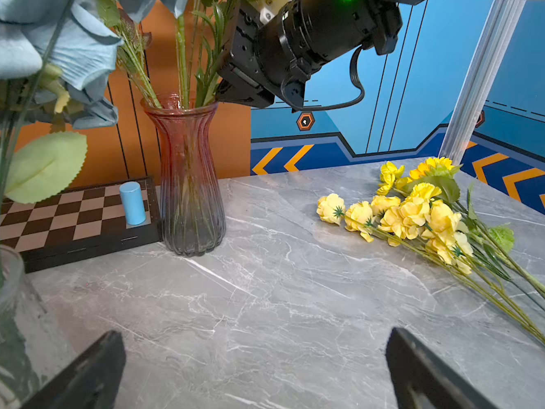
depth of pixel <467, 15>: 640 millimeters.
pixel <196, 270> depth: 405 millimeters.
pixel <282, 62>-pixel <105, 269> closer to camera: Pixel <282, 62>.
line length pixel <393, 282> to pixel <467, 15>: 628 millimeters.
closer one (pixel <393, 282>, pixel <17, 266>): Pixel <17, 266>.
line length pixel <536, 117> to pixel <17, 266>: 888 millimeters.
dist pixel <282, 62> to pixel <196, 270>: 293 millimeters.
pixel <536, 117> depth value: 626 millimeters.
